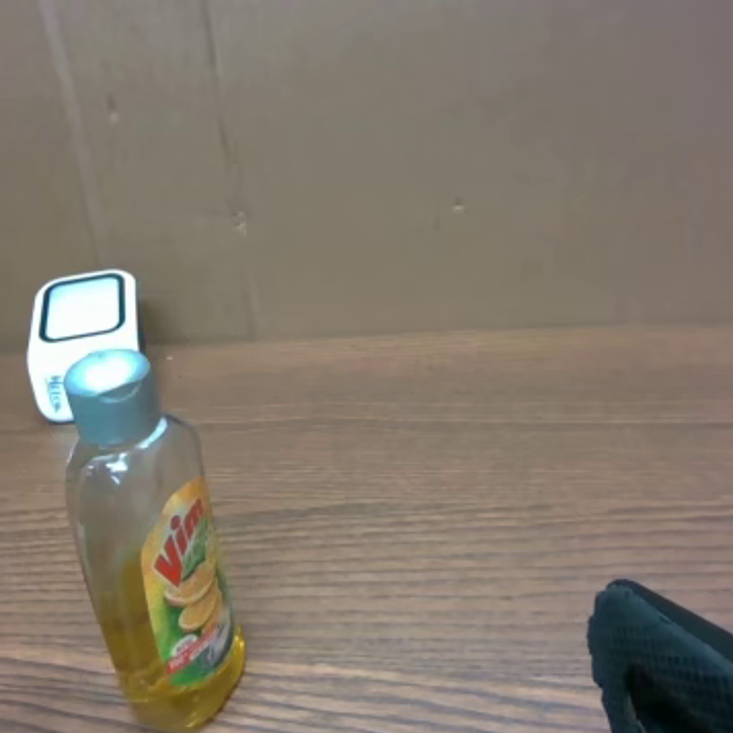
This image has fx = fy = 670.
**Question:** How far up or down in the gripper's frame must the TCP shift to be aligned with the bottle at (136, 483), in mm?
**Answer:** Down by 67 millimeters

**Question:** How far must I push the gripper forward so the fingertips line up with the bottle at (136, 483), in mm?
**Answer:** 129 millimeters

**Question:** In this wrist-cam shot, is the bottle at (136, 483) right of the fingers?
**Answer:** No

